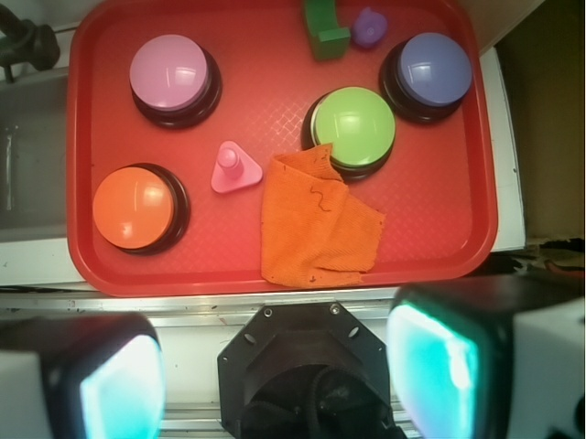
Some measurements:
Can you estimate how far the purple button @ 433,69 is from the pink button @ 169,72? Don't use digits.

Ten inches

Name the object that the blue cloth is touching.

The cloth is orange, not blue; it touches the green button.

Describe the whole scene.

A red tray holds four round domed buttons with dark bases, an orange cloth, a pink triangular piece with a knob, a green block and a small purple object. A metal sink and part of a faucet are at the left, and a dark gripper with glowing blue-green areas is at the bottom.

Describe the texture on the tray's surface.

A fine raised crisscross pattern

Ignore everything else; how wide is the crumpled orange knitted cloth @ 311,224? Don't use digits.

Five inches

